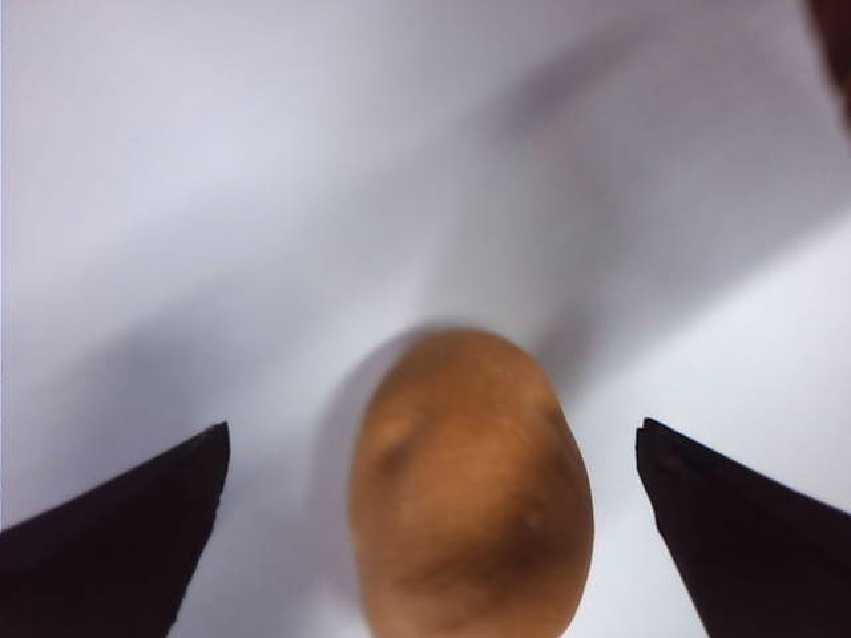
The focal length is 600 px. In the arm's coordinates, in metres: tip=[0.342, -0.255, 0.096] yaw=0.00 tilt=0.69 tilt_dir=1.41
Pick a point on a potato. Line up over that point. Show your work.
Potato: at (468, 485)
Spot straight below the gripper: (423, 453)
Gap right in the image: about 0.012 m
Gap up in the image: about -0.008 m
Image right, in the arm's axes = (cos(yaw), sin(yaw)) = (cos(0.00), sin(0.00)) = (1.000, 0.000)
Image up, in the arm's axes = (-sin(yaw), cos(yaw)) = (0.000, 1.000)
Move = gap right * image right + gap up * image up = 0.012 * (1.000, 0.000) + (-0.008) * (0.000, 1.000) = (0.012, -0.008) m
New position = tip + move = (0.342, -0.255) + (0.012, -0.008) = (0.354, -0.263) m
Distance to move = sqrt(0.012^2 + (-0.008)^2) = 0.014 m
Lined up before moving (within 0.02 m)? 0.014 < 0.02, so yes
